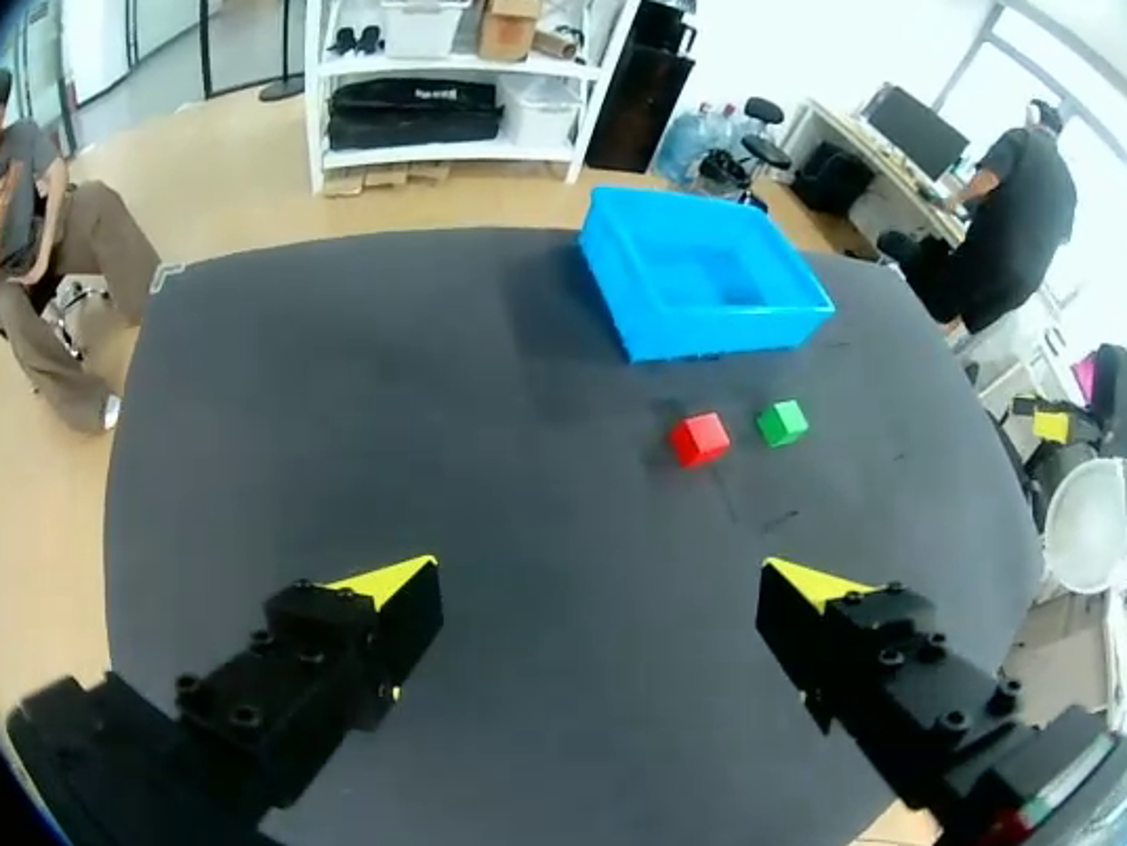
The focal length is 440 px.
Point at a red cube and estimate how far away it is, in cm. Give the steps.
Pixel: (701, 438)
Opposite edges: (674, 449), (725, 429)
Size in pixels = √((725 - 674)² + (449 - 429)²) = 55 px
True size ≈ 4.2 cm
Depth = focal length × true size / size in pixels = 440 × 4.2 / 55 = 33.6 cm
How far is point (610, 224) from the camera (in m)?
0.36
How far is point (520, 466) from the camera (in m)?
0.30
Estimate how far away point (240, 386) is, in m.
0.25
